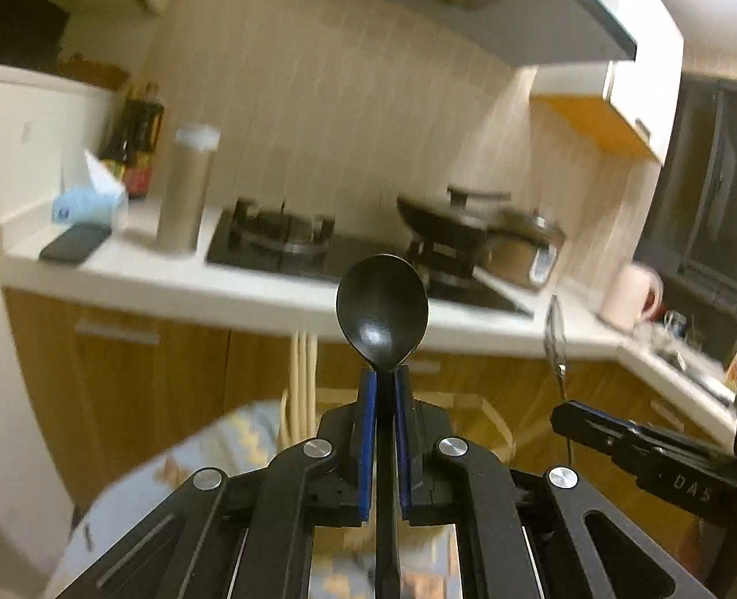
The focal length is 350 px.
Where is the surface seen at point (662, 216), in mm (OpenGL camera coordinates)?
(1458, 411, -1276)

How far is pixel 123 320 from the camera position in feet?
1.345

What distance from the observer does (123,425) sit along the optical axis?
0.481 m

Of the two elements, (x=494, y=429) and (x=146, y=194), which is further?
(x=146, y=194)

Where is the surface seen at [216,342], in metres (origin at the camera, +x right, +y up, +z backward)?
(-0.220, -0.063, -0.477)

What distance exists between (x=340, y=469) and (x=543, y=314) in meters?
0.918

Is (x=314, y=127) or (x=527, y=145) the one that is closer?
(x=314, y=127)

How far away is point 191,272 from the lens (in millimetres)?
460

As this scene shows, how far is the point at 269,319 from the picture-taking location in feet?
1.567

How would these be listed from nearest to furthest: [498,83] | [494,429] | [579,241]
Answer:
1. [494,429]
2. [498,83]
3. [579,241]

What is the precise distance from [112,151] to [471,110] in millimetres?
1061

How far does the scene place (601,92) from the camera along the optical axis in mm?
768

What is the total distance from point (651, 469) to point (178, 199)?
57.6cm

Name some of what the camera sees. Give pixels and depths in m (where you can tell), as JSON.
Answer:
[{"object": "white countertop", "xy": [169, 280], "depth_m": 0.415}, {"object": "wok", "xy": [444, 222], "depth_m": 0.785}, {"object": "cooker pot", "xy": [528, 251]}, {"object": "white kettle", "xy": [631, 297], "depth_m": 0.956}, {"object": "black gas hob", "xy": [284, 245], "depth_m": 0.675}]

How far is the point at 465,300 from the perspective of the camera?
737mm

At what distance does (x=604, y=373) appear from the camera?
91.7cm

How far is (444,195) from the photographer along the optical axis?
113.5cm

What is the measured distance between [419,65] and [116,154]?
0.883 meters
